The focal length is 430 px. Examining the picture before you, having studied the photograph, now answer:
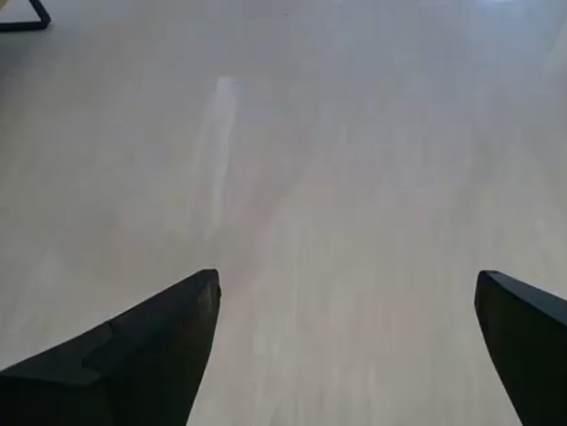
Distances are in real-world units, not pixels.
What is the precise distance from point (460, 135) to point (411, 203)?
60 millimetres

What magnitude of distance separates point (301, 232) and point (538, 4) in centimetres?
27.2

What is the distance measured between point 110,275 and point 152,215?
39mm

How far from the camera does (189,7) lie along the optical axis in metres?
0.353

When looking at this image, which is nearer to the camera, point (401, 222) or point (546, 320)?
point (546, 320)

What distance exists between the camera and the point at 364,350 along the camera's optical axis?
18.3cm

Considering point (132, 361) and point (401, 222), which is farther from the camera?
point (401, 222)

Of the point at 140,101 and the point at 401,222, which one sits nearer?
the point at 401,222

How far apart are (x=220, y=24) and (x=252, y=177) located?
16.0cm

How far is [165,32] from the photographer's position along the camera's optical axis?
1.099 ft

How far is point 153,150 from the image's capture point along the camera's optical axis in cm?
26.3

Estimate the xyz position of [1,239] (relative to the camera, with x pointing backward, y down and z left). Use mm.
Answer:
(-233, 14, 154)

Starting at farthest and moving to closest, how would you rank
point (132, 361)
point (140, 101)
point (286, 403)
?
point (140, 101) > point (286, 403) > point (132, 361)

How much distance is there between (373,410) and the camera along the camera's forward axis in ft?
0.556

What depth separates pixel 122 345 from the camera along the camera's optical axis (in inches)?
2.64

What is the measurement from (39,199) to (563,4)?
39.2 cm

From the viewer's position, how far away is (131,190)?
0.245 m

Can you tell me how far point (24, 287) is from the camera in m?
0.215

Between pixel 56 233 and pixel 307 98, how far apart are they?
169 millimetres

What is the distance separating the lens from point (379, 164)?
0.794 feet

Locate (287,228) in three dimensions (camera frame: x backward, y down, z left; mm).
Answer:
(-222, 8, -2)

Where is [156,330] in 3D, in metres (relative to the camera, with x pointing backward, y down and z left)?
(-0.074, 0.020, 0.022)

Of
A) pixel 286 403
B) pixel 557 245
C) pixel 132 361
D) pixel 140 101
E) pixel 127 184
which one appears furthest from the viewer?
pixel 140 101
